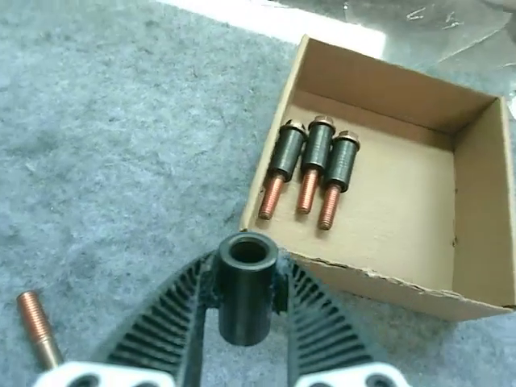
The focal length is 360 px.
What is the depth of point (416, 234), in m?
0.252
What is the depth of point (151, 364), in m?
0.080
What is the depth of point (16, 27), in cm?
27.2
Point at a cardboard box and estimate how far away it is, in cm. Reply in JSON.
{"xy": [476, 201], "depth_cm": 24.3}
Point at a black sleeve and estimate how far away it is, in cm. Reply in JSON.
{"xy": [245, 302], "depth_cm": 11.4}
